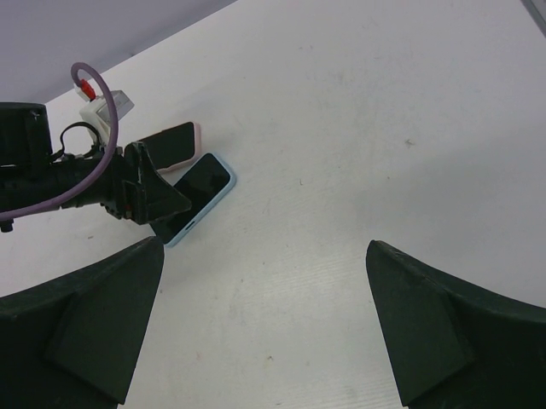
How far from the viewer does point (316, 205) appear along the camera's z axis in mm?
434

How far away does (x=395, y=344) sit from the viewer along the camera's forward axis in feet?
0.378

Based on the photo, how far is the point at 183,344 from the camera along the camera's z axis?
44.8 cm

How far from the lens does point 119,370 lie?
10.6 centimetres

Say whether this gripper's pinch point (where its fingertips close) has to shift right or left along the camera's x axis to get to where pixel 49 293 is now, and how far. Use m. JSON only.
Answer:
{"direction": "left", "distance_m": 0.052}

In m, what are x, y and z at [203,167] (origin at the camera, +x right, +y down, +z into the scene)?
(-0.102, -0.054, 0.508)

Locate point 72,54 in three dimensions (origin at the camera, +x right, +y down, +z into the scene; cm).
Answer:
(-40.2, -30.1, 67.3)

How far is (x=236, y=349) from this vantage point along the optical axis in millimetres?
419

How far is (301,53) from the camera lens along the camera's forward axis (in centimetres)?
51.3

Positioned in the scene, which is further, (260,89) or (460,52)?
(260,89)

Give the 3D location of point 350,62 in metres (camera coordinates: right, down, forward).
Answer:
(0.112, -0.201, 0.476)

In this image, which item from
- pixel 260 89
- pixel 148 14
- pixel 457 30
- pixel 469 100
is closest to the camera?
pixel 469 100

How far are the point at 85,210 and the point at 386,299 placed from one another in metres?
0.596

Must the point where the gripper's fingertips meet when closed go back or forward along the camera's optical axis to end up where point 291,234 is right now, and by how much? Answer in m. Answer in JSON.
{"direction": "forward", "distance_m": 0.286}

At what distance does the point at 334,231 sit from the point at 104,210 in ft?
1.301

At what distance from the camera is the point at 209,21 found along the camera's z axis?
2.006 ft

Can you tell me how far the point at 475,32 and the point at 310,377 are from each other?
46.9 cm

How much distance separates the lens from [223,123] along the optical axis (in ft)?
1.737

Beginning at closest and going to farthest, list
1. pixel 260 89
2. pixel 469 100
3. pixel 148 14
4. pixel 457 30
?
1. pixel 469 100
2. pixel 457 30
3. pixel 260 89
4. pixel 148 14

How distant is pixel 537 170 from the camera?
0.353 metres

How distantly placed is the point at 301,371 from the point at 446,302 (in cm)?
34.6

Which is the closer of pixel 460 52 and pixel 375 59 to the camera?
pixel 460 52

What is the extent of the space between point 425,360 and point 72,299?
3.76 inches

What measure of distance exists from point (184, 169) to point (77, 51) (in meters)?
0.382

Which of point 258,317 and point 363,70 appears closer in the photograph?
point 258,317

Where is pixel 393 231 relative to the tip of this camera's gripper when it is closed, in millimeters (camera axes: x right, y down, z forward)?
(146, 14, 241)

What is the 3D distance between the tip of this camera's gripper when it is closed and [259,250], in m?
0.300
